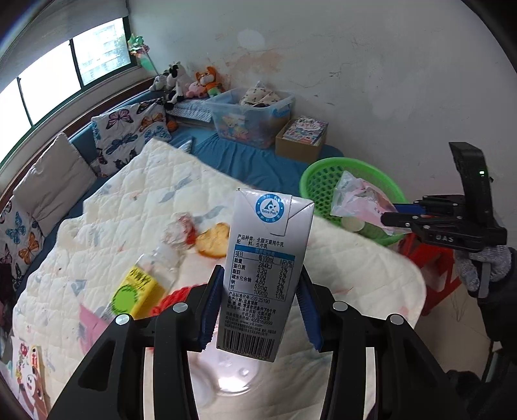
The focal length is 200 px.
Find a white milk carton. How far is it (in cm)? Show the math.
Position in the image: (264, 259)
Endpoints: (224, 269), (299, 281)
Size in pixels = √((299 - 224)² + (281 - 269)²) = 76 px
True size ≈ 4.0 cm
Distance from the camera = focal length × true size / size in pixels = 200 × 4.0 / 76 = 10.5 cm
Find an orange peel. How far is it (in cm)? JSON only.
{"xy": [214, 241], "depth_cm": 28.4}
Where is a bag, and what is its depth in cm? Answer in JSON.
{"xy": [358, 200], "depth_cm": 22.7}
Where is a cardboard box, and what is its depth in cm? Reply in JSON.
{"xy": [301, 139], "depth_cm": 91.1}
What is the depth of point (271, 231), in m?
0.102
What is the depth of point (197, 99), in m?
1.183
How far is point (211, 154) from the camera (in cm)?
100.7
